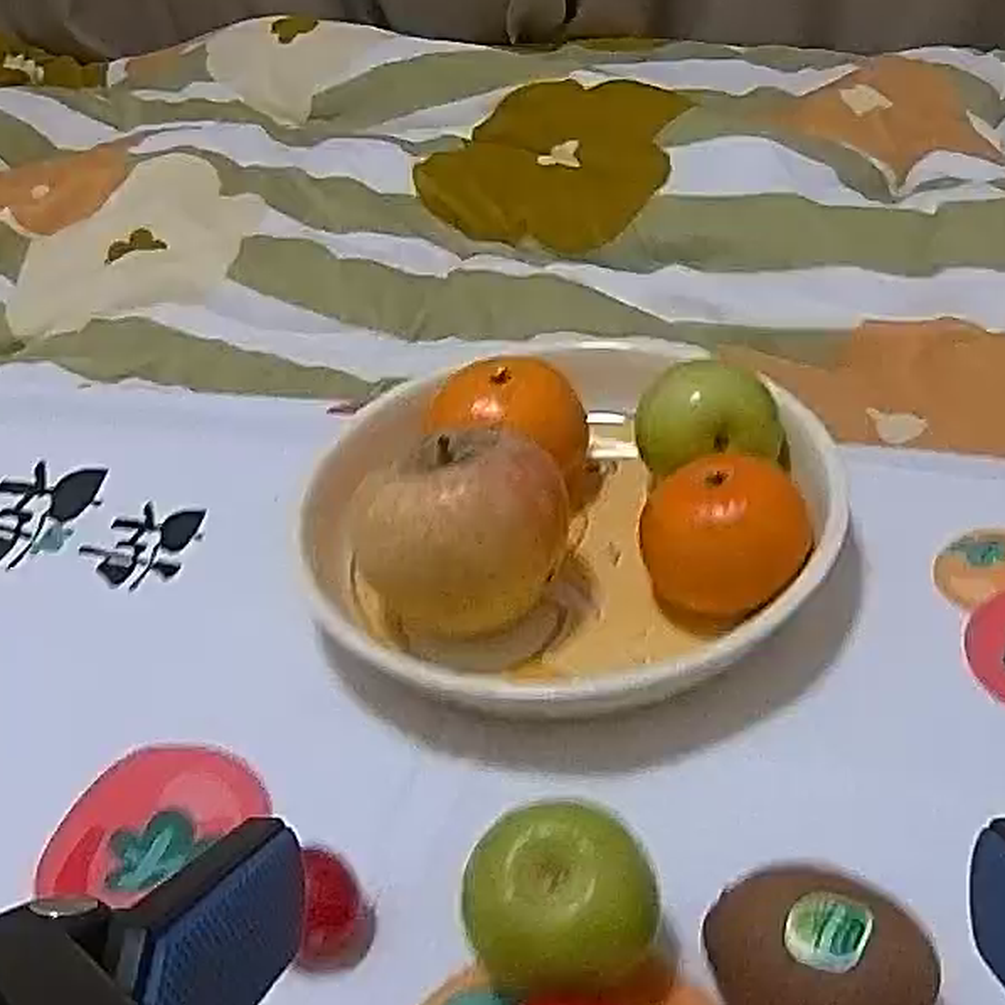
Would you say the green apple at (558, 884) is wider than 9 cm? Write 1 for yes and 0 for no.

0

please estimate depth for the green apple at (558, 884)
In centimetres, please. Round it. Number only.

31

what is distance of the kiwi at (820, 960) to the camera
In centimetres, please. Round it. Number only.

29

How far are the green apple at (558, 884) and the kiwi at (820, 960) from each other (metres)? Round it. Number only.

0.07

